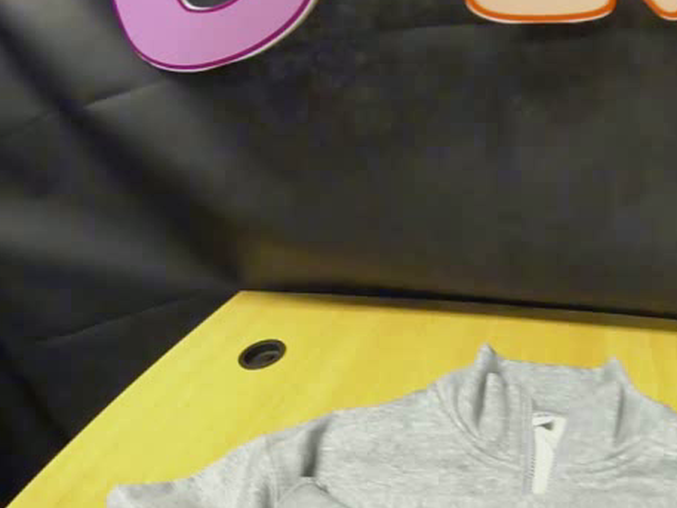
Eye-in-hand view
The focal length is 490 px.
The spot at pixel <217, 452> sits 348 millimeters from the camera.
In the real scene, the spot at pixel <385, 160> and the spot at pixel <169, 188> are separated by 246 millimeters, point to point.
The z-distance from the camera to the spot at pixel <92, 52> is 429 millimeters.
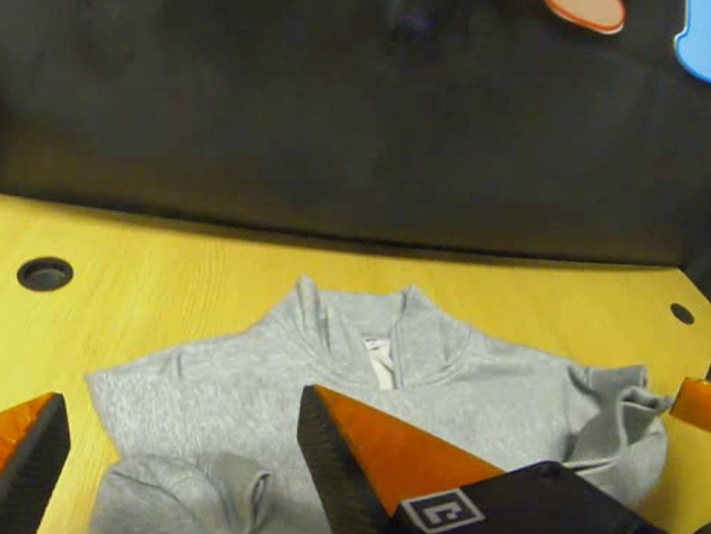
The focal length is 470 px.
The spot at pixel <95, 124> sits 330 millimeters from the camera.
In the real scene, the spot at pixel <143, 186> and the spot at pixel <84, 12> are separated by 189 millimeters, point to point.
The z-distance from the camera to the spot at pixel <492, 212> is 456 millimeters.
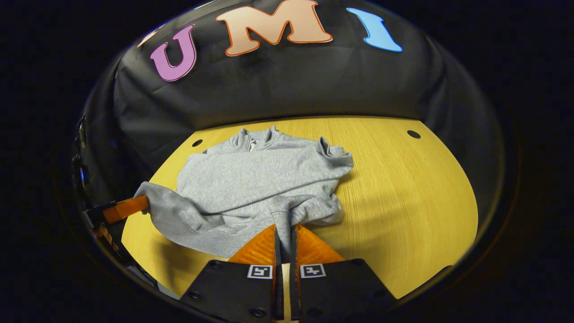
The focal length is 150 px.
The spot at pixel <225, 224> sits 208 millimeters from the camera.
In the real scene, the spot at pixel <275, 86> and the spot at pixel <245, 171> are separated by 353 millimeters, point to point.
The z-distance from the camera to the spot at pixel <245, 171> is 292 millimeters.
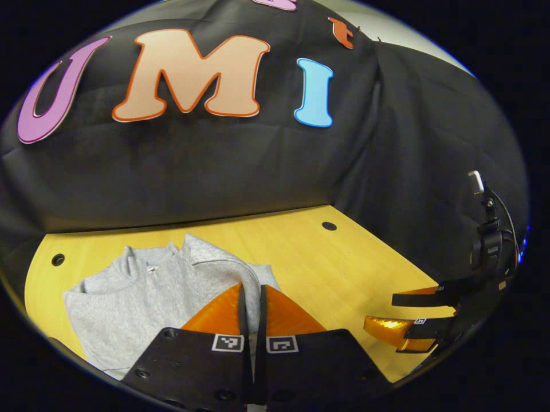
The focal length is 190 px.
The spot at pixel <223, 113> sits 300 millimeters from the camera.
In the real scene, the spot at pixel <313, 198> and the spot at pixel <151, 197> are separated by 440 millimeters, point to point.
The z-distance from the camera to the spot at pixel <243, 166> is 382 millimeters.
